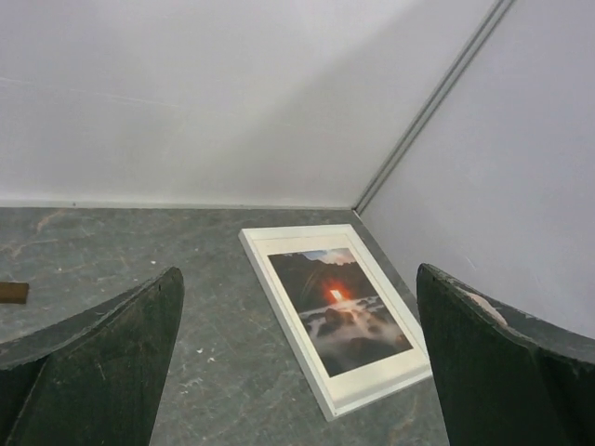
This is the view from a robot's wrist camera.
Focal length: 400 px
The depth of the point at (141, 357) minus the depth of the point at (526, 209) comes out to -0.749m.
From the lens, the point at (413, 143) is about 1.107m away.
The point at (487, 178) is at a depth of 0.933m.
